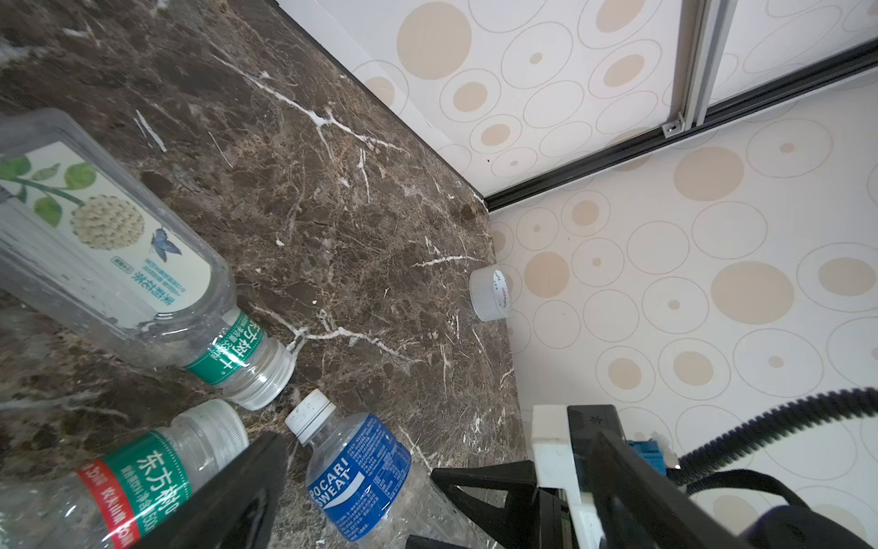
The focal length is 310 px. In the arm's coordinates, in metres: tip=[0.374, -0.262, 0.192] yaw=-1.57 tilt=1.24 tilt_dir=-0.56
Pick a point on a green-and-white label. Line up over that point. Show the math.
Green-and-white label: pixel (233, 349)
Spot straight below the gripper: (216, 447)
Offset right in the image: about -0.003 m
Offset up in the image: about 0.046 m
Image right, in the arm's axes = (cos(yaw), sin(yaw)) = (cos(-1.57), sin(-1.57)) = (0.001, -1.000)
Image up, in the arm's axes = (-sin(yaw), cos(yaw)) = (1.000, 0.001)
Move = offset right * image right + offset up * image up = -0.003 * (0.001, -1.000) + 0.046 * (1.000, 0.001) = (0.046, 0.003) m
Target = tip + move = (0.374, -0.262) + (0.046, 0.003) = (0.420, -0.259) m
Distance to move = sqrt(0.046^2 + 0.003^2) = 0.046 m
Lined up before moving (within 0.02 m)? 0.046 >= 0.02, so no
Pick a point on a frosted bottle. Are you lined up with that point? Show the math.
Frosted bottle: pixel (376, 494)
Spot straight below the gripper: (216, 447)
Offset right in the image: about 0.092 m
Offset up in the image: about -0.027 m
Image right, in the arm's axes = (cos(yaw), sin(yaw)) = (cos(-1.57), sin(-1.57)) = (0.001, -1.000)
Image up, in the arm's axes = (-sin(yaw), cos(yaw)) = (1.000, 0.001)
Move = offset right * image right + offset up * image up = 0.092 * (0.001, -1.000) + (-0.027) * (1.000, 0.001) = (-0.027, -0.092) m
Target = tip + move = (0.374, -0.262) + (-0.027, -0.092) = (0.347, -0.354) m
Distance to move = sqrt((-0.027)^2 + (-0.092)^2) = 0.096 m
Lined up (within 0.02 m)? 0.096 >= 0.02, so no
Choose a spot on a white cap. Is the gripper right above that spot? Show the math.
White cap: pixel (315, 408)
Spot straight below the gripper: (216, 447)
Offset right in the image: about 0.071 m
Offset up in the image: about 0.022 m
Image right, in the arm's axes = (cos(yaw), sin(yaw)) = (cos(-1.57), sin(-1.57)) = (0.001, -1.000)
Image up, in the arm's axes = (-sin(yaw), cos(yaw)) = (1.000, 0.001)
Move = offset right * image right + offset up * image up = 0.071 * (0.001, -1.000) + 0.022 * (1.000, 0.001) = (0.022, -0.071) m
Target = tip + move = (0.374, -0.262) + (0.022, -0.071) = (0.396, -0.333) m
Distance to move = sqrt(0.022^2 + (-0.071)^2) = 0.074 m
Lined up (within 0.02 m)? 0.074 >= 0.02, so no
